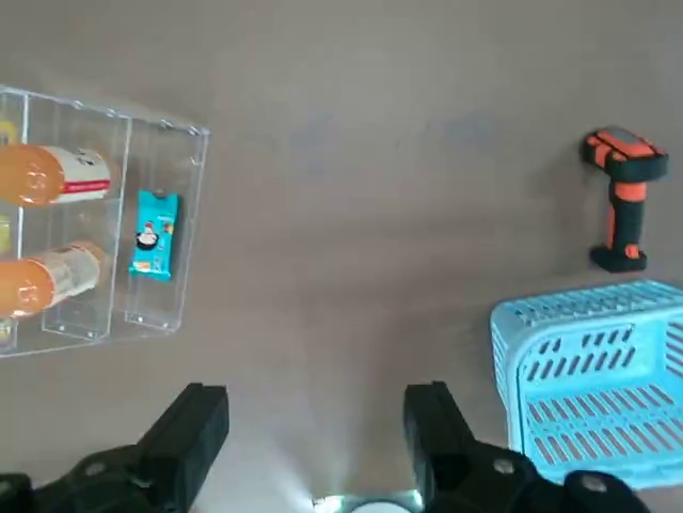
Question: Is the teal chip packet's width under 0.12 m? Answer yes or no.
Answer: yes

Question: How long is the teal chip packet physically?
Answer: 0.119 m

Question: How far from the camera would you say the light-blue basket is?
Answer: 0.664 m

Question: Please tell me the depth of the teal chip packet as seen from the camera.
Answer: 0.574 m

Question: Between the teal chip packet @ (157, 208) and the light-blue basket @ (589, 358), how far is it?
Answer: 0.704 m

